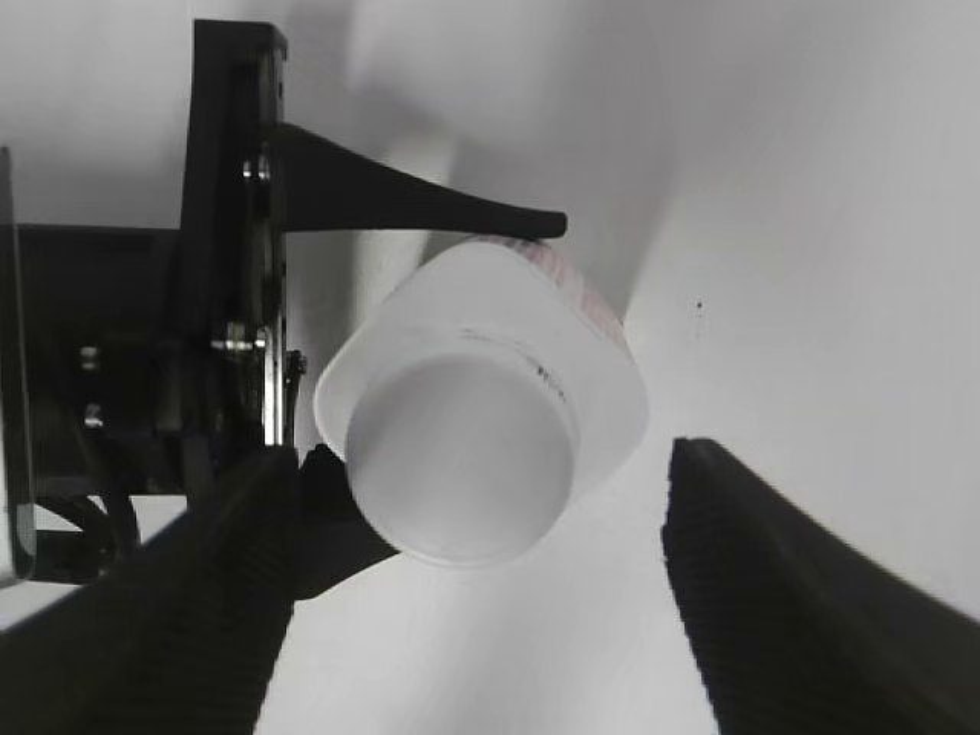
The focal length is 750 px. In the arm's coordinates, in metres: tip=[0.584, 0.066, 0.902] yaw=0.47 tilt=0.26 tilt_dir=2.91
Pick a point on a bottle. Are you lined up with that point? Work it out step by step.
Bottle: at (484, 398)
Going straight down, the gripper lands at: (488, 492)
Gap right in the image ≈ -0.001 m
Gap up in the image ≈ 0.016 m
Image right, in the arm's axes = (cos(yaw), sin(yaw)) = (cos(0.47), sin(0.47)) = (0.892, 0.453)
Image up, in the arm's axes = (-sin(yaw), cos(yaw)) = (-0.453, 0.892)
Move = gap right × image right + gap up × image up = -0.001 × (0.892, 0.453) + 0.016 × (-0.453, 0.892) = (-0.008, 0.014) m
New position = tip + move = (0.584, 0.066) + (-0.008, 0.014) = (0.576, 0.080) m
Distance to move = √((-0.008)² + 0.014²) = 0.016 m
Lined up (within 0.02 m)? 0.016 < 0.02, so yes
